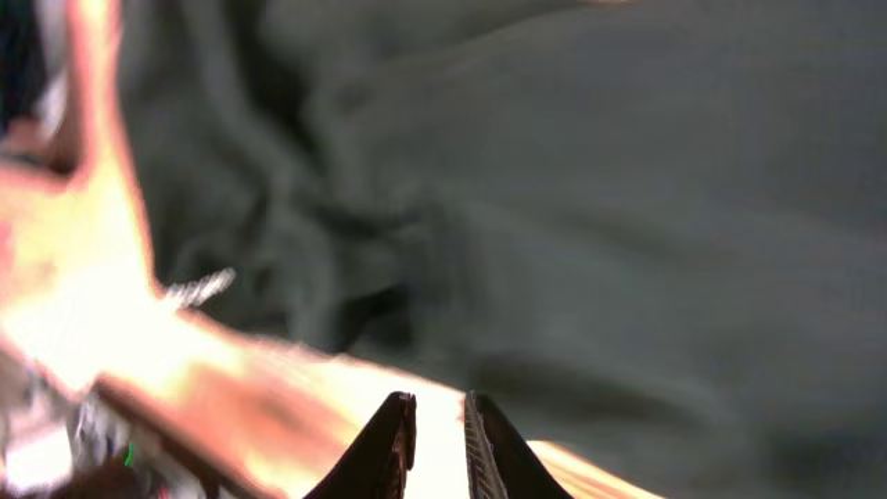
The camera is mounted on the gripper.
What lateral offset do the fingertips have to make up to be aligned with the dark fabric at (531, 196) (centimeters)?
=> The horizontal offset in the image from the tool tip to the dark fabric at (531, 196) is 4 cm to the right.
Should the arm shift up or down, in the image from its camera, to be aimed at the dark fabric at (531, 196)?
=> As shown by the wrist cam, the gripper reaches the dark fabric at (531, 196) in aim by moving up.
What is the depth value of the dark fabric at (531, 196) (centimeters)?
=> The range from the camera to the dark fabric at (531, 196) is 18 cm.
